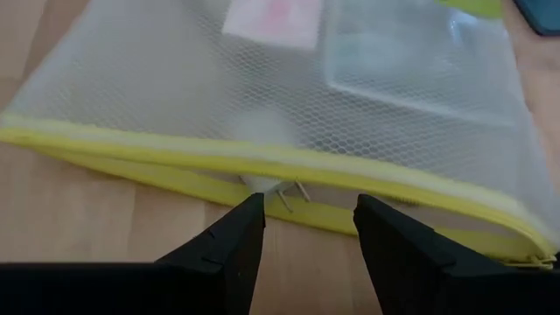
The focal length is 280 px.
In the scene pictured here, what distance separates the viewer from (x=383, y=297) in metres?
0.083

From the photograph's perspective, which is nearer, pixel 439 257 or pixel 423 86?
pixel 439 257

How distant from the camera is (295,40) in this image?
0.198 metres

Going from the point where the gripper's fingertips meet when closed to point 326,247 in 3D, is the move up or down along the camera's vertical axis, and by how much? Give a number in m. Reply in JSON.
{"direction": "down", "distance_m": 0.036}

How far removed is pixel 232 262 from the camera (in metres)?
0.065

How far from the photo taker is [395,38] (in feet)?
0.669

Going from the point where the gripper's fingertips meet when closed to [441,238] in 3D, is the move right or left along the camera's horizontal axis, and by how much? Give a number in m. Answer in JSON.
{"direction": "right", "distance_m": 0.029}

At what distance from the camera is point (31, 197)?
16.9cm

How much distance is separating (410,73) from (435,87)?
0.058ft

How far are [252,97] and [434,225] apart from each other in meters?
0.140

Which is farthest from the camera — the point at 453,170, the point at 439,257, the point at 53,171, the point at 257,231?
the point at 53,171

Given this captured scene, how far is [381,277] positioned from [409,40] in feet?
0.596

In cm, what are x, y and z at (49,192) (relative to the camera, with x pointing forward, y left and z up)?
(17.1, 14.1, -2.1)

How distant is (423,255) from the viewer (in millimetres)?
63

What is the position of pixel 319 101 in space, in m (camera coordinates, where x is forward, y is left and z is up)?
(0.168, -0.022, 0.034)

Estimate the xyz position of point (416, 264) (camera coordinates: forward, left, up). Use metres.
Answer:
(0.065, -0.031, -0.024)

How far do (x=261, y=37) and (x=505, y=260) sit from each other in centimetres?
20.3

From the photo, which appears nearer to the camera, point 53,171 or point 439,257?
point 439,257

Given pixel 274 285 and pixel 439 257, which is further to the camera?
pixel 274 285

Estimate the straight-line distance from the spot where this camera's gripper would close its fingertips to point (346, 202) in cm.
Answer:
7.8

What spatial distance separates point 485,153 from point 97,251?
0.223m

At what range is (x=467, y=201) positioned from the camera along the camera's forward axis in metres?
0.131

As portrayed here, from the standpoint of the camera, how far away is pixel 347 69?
7.19 inches

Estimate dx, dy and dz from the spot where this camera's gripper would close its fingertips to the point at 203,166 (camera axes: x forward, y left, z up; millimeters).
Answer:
(35, 50, 14)

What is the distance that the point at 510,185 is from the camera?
0.145 meters

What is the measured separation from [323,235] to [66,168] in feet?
0.546

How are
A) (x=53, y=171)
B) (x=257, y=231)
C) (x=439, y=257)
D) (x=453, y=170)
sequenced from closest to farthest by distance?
(x=439, y=257) < (x=257, y=231) < (x=453, y=170) < (x=53, y=171)
